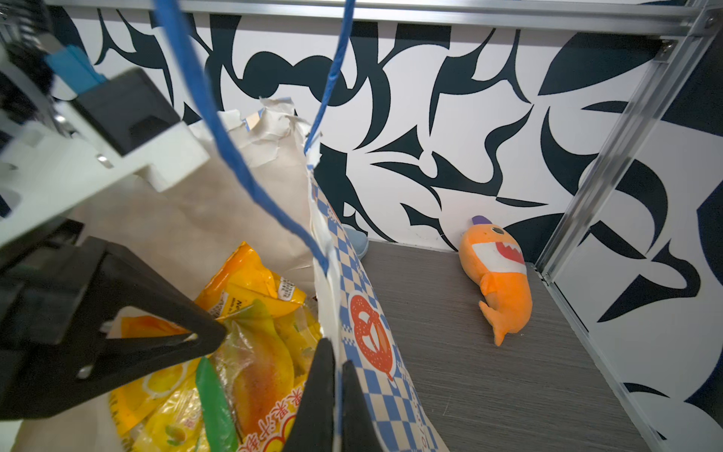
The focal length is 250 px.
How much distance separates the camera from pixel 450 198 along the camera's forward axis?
22.09 inches

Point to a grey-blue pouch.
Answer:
[357,242]

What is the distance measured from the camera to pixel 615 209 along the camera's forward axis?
454mm

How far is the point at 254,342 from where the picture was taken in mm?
157

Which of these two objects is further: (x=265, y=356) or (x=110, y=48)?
(x=110, y=48)

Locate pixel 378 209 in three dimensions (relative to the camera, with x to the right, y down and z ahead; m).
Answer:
(0.071, -0.042, 0.602)

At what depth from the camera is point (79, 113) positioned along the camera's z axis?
9.6cm

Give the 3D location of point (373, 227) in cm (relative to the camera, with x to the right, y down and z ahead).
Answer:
(6.3, -0.2, 62.9)

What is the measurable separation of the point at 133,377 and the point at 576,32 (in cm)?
64.7

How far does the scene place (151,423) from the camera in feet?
0.48

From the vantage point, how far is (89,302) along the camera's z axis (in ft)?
0.35

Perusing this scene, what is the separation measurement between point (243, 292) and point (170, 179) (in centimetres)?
8.5

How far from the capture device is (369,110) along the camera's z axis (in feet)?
1.64

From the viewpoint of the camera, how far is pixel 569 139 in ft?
1.55

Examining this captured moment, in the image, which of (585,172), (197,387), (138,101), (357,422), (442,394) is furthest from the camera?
(585,172)

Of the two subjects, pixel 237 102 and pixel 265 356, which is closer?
pixel 265 356

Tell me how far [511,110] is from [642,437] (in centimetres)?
46.7

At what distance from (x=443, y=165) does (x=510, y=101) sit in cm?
15.0
